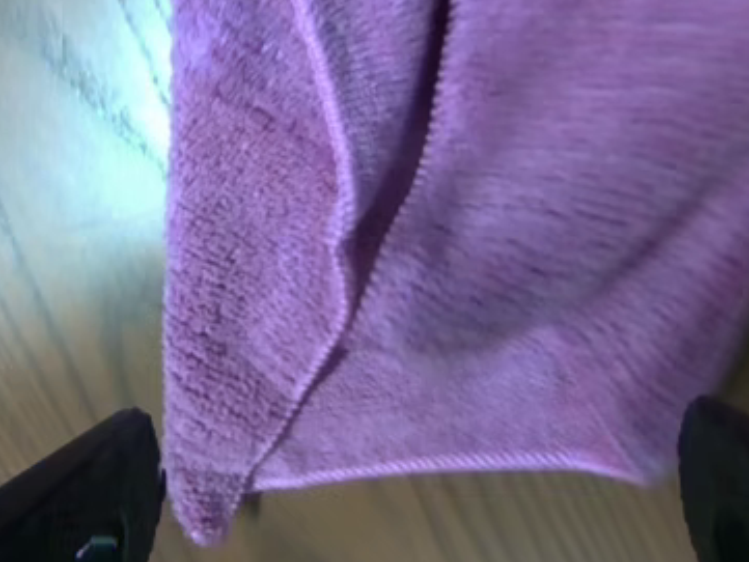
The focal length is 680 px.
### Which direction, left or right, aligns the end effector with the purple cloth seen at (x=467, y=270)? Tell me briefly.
Easy: right.

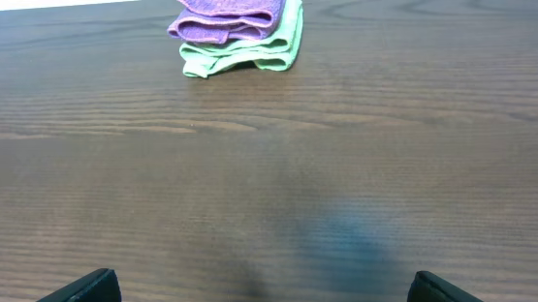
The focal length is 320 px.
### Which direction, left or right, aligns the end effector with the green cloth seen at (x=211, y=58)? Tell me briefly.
Easy: left.

